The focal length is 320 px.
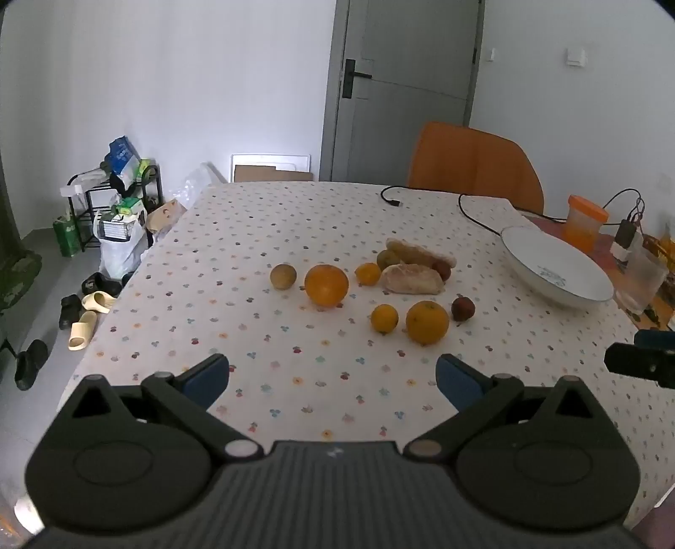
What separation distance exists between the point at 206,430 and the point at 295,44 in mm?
1852

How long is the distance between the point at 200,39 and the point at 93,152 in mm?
993

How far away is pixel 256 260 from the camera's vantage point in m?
0.368

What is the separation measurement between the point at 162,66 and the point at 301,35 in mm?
806

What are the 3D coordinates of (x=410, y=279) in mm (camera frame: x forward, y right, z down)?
(341, 82, -4)

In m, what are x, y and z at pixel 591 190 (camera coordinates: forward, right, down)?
(0.844, 0.949, -0.342)

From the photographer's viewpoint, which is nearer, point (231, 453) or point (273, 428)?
point (231, 453)

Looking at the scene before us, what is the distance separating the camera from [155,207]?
5.498ft

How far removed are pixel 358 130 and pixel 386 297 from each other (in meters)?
1.599

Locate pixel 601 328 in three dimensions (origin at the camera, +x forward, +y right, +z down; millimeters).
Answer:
(316, 367, 63)

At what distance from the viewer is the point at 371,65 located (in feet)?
4.724

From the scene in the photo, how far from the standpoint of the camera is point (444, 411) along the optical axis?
0.218 metres

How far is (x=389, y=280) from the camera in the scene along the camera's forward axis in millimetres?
341

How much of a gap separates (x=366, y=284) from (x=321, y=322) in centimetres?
8.1

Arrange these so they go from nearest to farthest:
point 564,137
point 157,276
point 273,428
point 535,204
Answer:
point 273,428 → point 157,276 → point 535,204 → point 564,137

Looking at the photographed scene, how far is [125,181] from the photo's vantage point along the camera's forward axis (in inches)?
56.07

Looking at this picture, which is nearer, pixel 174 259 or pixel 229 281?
pixel 229 281

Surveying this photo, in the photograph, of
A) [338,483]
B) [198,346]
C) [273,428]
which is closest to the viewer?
[338,483]

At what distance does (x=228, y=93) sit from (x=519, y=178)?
4.969ft

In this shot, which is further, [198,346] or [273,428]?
[198,346]

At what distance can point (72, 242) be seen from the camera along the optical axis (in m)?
1.519

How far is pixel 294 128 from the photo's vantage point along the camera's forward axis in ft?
5.338

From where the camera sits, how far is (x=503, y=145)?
2.737ft
